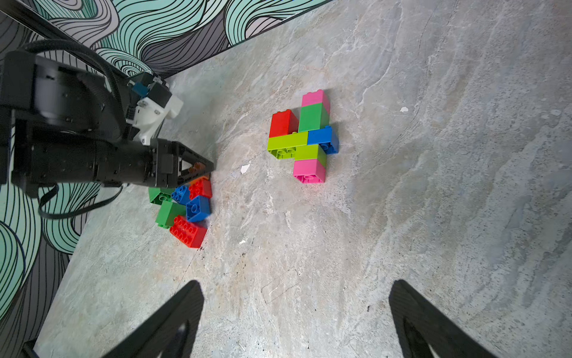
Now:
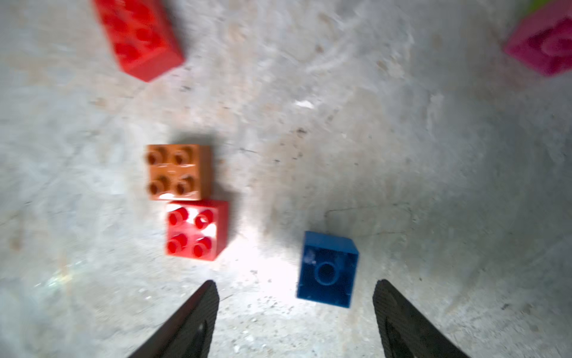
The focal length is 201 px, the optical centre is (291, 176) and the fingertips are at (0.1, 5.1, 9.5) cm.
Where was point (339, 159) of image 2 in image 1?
[260, 259]
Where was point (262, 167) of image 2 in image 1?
[232, 278]
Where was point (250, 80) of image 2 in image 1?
[223, 242]
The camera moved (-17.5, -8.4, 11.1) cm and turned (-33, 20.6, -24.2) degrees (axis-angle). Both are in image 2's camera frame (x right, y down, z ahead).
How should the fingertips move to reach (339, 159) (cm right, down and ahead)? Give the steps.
Same point in image 1: (260, 259)
Lens distortion: small
Without the rotation = (260, 259) rotated by (33, -20.6, 24.2) degrees = (171, 105)
Parallax in x = 171 - 339 = -168 px
Pixels from centre = 171 - 291 = -120 px
Depth = (focal length · move right - pixels from centre · move ahead) / parallax = (201 · (-17.5) - (-120) · 11.1) / (-168) = (-3517.5 - (-1332)) / (-168) = -2185.5 / (-168) = 13.0 cm
Right of the camera = (x - centre x) · depth / focal length = (339 - 291) · 13.0 / 201 = 3.1 cm
Down from the camera = (y - centre y) · depth / focal length = (159 - 176) · 13.0 / 201 = -1.1 cm
From the fingertips = (right, down, depth) - fingertips = (3.1, -1.1, 13.0) - (0.1, 5.1, 9.5) = (3.0, -6.2, 3.5) cm
Between the fingers? no
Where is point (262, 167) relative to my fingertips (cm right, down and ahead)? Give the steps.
Same point in image 1: (232, 278)
Lens distortion: small
Without the rotation = (232, 278) rotated by (33, -20.6, 24.2) degrees = (131, 111)
Parallax in x = 131 - 262 = -131 px
Pixels from centre = 131 - 291 = -160 px
Depth = (focal length · move right - pixels from centre · move ahead) / parallax = (201 · (-17.5) - (-160) · 11.1) / (-131) = (-3517.5 - (-1776)) / (-131) = -1741.5 / (-131) = 13.3 cm
Right of the camera = (x - centre x) · depth / focal length = (262 - 291) · 13.3 / 201 = -1.9 cm
Down from the camera = (y - centre y) · depth / focal length = (167 - 176) · 13.3 / 201 = -0.6 cm
From the fingertips = (right, down, depth) - fingertips = (-1.9, -0.6, 13.3) - (0.1, 5.1, 9.5) = (-2.0, -5.7, 3.8) cm
Between the fingers? no
